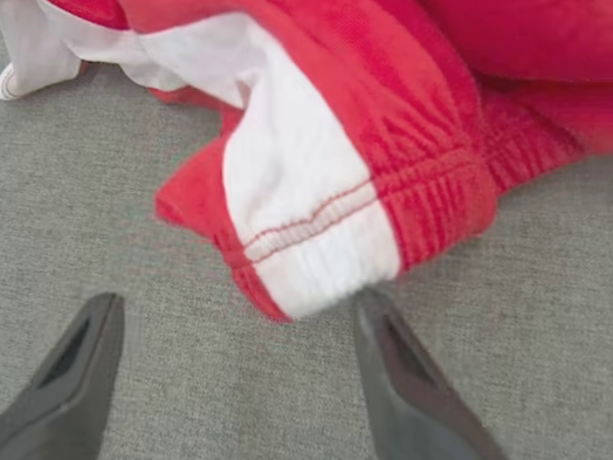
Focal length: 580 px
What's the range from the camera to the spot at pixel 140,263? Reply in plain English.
From the viewpoint of this photo, the spot at pixel 140,263 is 7.5 inches away.

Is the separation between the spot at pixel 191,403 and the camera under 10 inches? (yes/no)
yes

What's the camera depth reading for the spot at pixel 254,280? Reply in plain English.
The spot at pixel 254,280 lies at roughly 4.0 inches from the camera.

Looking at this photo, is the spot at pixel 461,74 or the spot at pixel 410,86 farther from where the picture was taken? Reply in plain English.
Ranking the spot at pixel 461,74 and the spot at pixel 410,86 by depth, the farther comes out as the spot at pixel 461,74.

